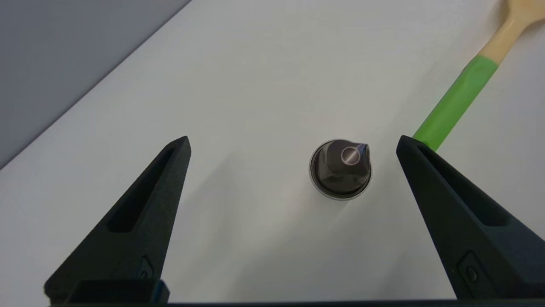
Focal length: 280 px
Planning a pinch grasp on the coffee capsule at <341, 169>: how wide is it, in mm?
approx. 37 millimetres

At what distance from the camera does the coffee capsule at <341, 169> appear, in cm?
approx. 14.1 centimetres

